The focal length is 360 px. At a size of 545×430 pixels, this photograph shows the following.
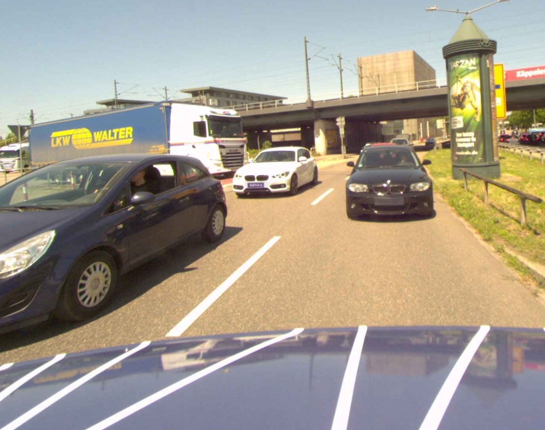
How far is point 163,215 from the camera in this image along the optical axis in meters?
4.97

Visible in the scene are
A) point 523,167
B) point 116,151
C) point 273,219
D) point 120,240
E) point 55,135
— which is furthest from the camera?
point 55,135

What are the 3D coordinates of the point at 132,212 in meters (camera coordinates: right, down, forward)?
(-1.40, -0.07, 4.40)

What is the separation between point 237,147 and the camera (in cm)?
1910

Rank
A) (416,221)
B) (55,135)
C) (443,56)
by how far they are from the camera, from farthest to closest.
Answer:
(55,135)
(443,56)
(416,221)

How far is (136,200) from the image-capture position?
207 inches

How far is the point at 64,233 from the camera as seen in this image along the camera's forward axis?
12.9 ft

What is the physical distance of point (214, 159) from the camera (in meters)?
18.4

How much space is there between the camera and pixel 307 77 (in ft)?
143

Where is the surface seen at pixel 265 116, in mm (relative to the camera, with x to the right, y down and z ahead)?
(-915, -14388, 53212)

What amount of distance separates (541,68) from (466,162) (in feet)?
90.7

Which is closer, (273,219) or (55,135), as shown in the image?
(273,219)

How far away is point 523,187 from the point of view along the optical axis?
8692 mm

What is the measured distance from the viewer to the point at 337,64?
50764 millimetres

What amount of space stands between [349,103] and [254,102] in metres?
15.3

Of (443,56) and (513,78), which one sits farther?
(513,78)

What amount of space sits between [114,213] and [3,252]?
3.27 ft

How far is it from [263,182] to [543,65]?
32126 millimetres

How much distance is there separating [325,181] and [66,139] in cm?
1829

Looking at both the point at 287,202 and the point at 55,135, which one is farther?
the point at 55,135

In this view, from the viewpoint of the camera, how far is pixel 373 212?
239 inches

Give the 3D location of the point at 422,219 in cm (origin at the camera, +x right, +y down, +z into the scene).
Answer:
(278, 15, 643)

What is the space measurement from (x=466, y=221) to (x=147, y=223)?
16.5 feet
